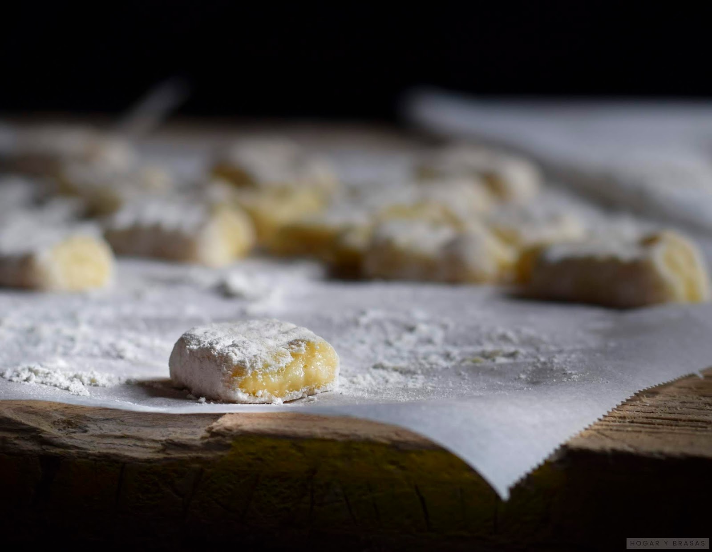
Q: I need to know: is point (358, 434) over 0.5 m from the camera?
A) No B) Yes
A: A) No
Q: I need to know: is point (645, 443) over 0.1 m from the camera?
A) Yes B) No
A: A) Yes
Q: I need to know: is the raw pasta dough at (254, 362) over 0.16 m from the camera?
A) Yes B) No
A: A) Yes
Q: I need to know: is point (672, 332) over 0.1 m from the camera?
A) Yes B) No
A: A) Yes
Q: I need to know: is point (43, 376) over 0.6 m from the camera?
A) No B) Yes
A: A) No
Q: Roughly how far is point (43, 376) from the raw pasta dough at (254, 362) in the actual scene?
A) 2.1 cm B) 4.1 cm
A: B) 4.1 cm
